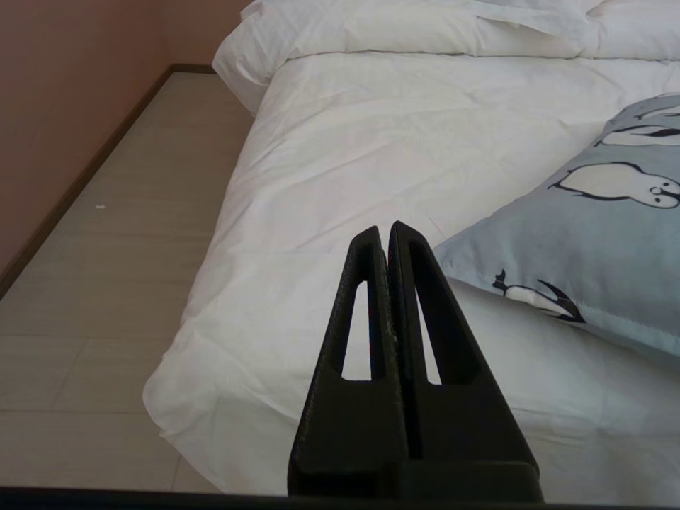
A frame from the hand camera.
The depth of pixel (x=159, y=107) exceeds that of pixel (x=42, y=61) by 0.76m.
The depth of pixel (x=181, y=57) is 2.42m.
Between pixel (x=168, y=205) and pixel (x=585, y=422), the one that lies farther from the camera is pixel (x=168, y=205).
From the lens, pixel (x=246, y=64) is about 1.06m away.
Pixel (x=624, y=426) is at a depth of 0.42m.
